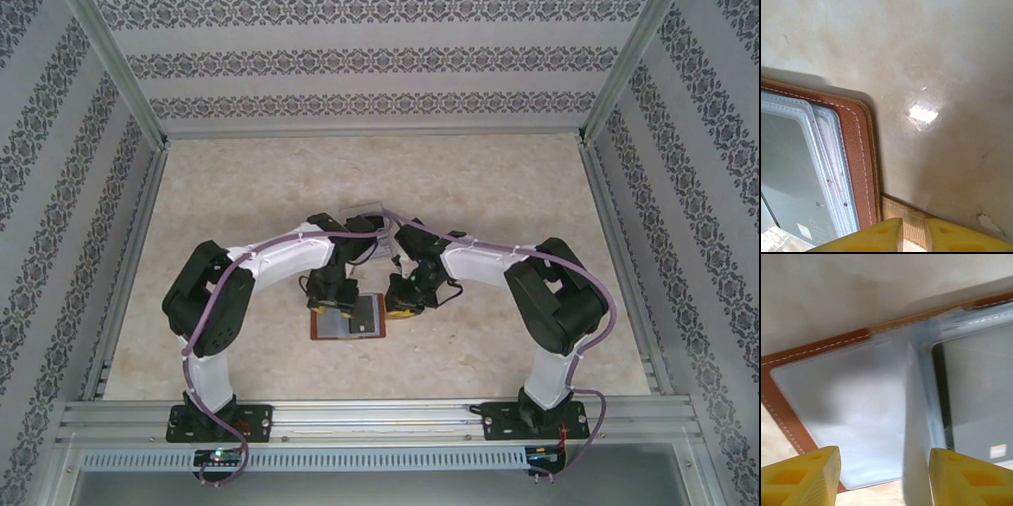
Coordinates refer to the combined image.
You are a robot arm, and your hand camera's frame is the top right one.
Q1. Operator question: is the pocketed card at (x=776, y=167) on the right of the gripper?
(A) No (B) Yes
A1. (A)

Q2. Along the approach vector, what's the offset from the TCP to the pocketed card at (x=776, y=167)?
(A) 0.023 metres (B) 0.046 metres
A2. (A)

